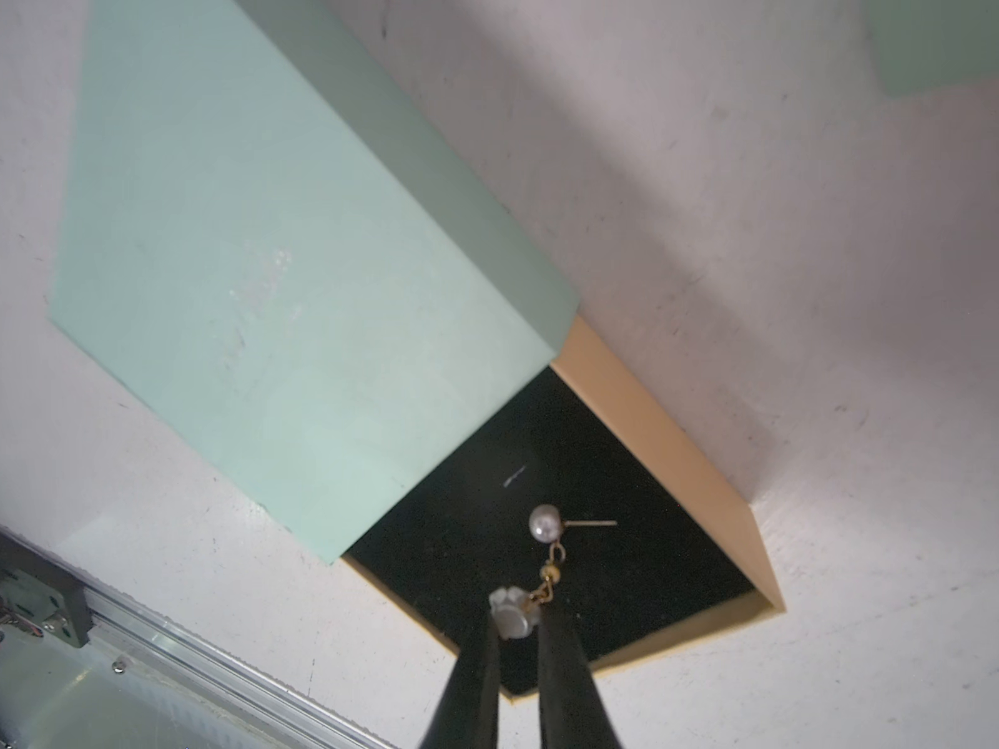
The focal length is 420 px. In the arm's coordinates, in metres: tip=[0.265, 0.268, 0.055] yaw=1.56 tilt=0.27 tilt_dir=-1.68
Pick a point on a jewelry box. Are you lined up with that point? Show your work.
Jewelry box: pixel (285, 259)
Going straight down, the gripper lands at: (520, 524)
Error right in the picture ≈ -0.045 m
Error up in the picture ≈ 0.073 m
Picture right, in the arm's axes = (cos(yaw), sin(yaw)) = (cos(1.56), sin(1.56)) = (0.011, 1.000)
Picture up, in the arm's axes = (-sin(yaw), cos(yaw)) = (-1.000, 0.011)
Move = error right × picture right + error up × picture up = -0.045 × (0.011, 1.000) + 0.073 × (-1.000, 0.011) = (-0.073, -0.044) m
Target = tip + move = (0.265, 0.268) + (-0.073, -0.044) = (0.192, 0.224) m
Length of the move = √((-0.073)² + (-0.044)²) = 0.085 m
Lined up (within 0.02 m)? 0.085 ≥ 0.02, so no
